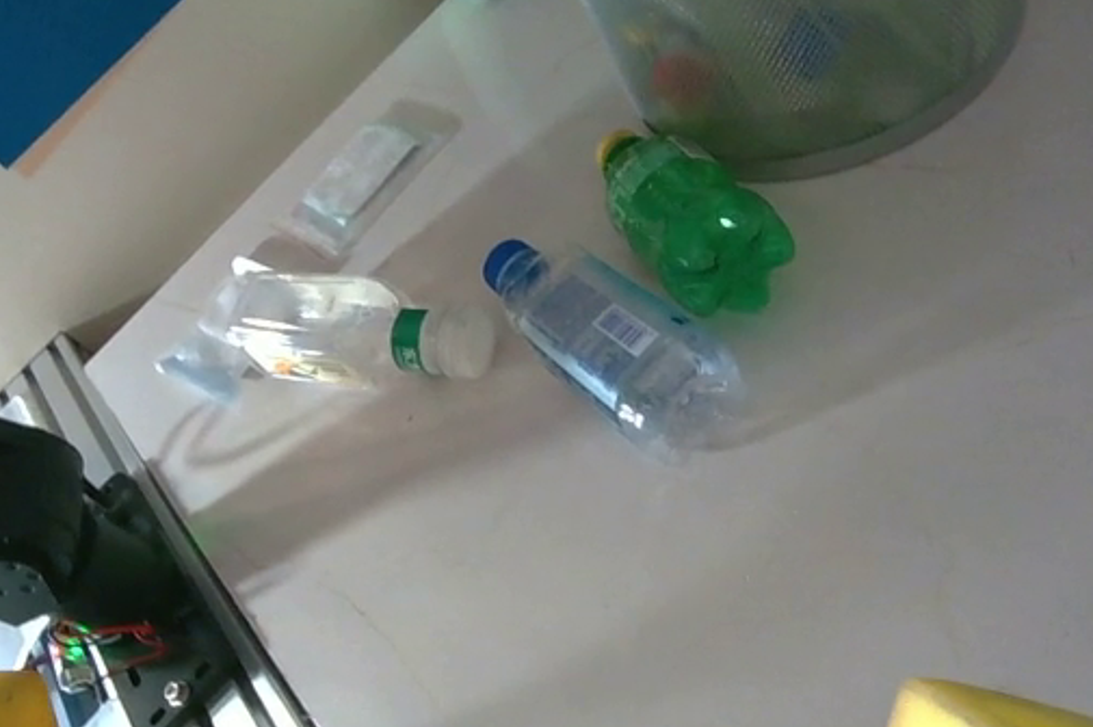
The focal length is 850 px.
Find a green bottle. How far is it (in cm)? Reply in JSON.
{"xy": [710, 239], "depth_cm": 38.9}
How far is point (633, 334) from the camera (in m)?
0.39
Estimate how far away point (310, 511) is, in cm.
50.2
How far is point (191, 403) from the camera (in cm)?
60.8
